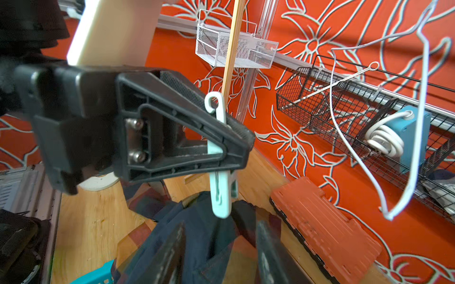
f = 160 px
How far does the arm still need to advance before the fingertips are even with the whole mint green plastic clothespin seen at (221, 197)?
Answer: 14mm.
Move the jaws to point at the whole mint green plastic clothespin seen at (221, 197): how far each way?
Answer: Left 2mm / up 10mm.
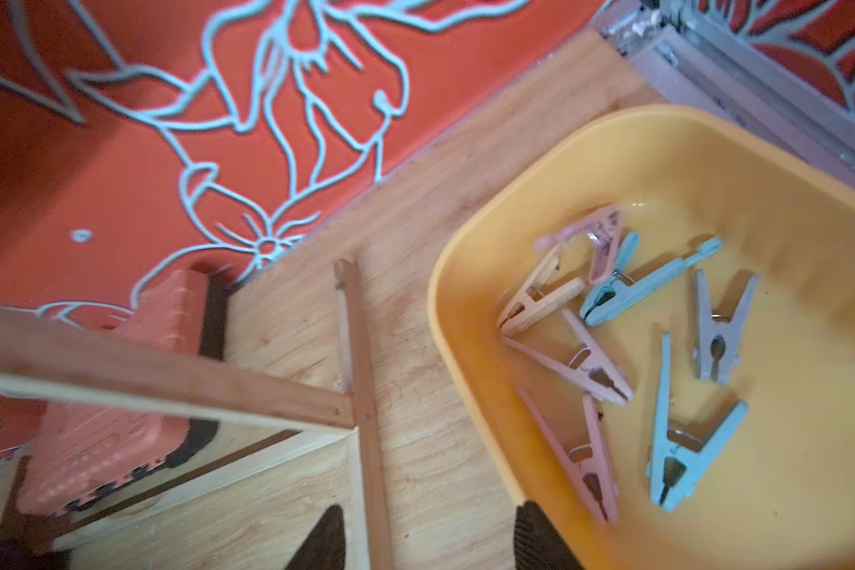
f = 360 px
How far does the arm still need to advance before the fingertips are even with the yellow tub seen at (825, 450)?
Answer: 57mm.
